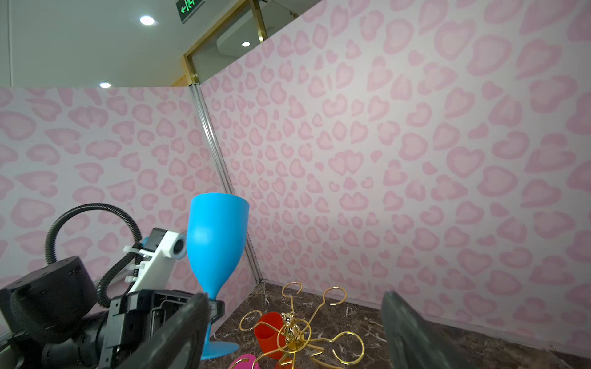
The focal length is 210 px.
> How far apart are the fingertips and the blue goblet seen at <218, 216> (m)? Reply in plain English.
The fingertips are 0.196 m from the blue goblet seen at <218, 216>.
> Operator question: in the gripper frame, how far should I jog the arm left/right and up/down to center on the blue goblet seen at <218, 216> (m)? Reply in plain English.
To center the blue goblet seen at <218, 216> on the tool axis, the gripper moves 0.093 m left and 0.065 m down.
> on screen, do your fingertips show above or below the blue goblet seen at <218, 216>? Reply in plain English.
In the photo, the fingertips are below the blue goblet seen at <218, 216>.
